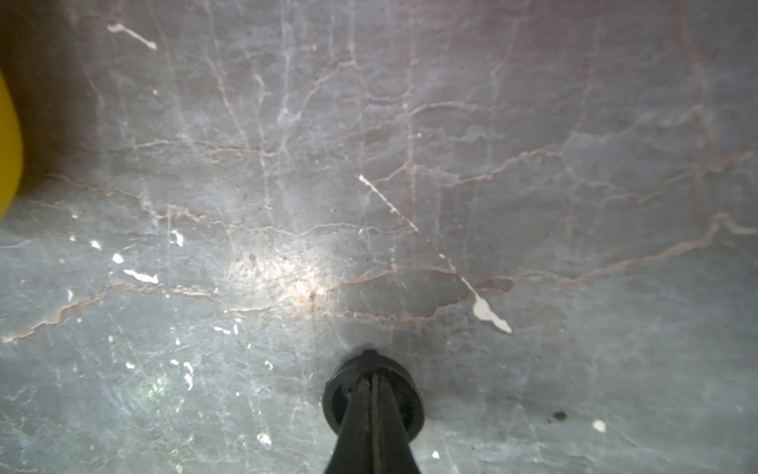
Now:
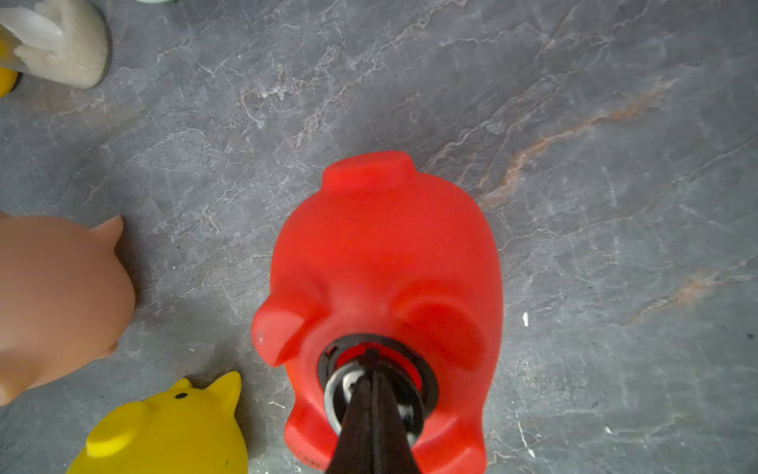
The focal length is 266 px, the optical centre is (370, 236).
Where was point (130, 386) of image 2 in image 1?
out of view
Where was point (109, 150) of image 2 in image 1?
out of view
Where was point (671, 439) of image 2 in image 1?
out of view
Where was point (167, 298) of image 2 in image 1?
out of view
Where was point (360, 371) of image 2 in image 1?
moved
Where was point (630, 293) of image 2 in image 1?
out of view
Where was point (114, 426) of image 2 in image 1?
out of view
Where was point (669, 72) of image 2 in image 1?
out of view
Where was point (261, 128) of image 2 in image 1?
out of view
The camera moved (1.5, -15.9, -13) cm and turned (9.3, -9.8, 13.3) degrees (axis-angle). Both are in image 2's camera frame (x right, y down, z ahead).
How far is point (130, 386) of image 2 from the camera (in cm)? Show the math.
In image 1: out of view, so can't triangulate
Depth: about 26.7 cm
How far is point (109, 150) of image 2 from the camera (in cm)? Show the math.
In image 1: out of view, so can't triangulate
Depth: about 23.1 cm
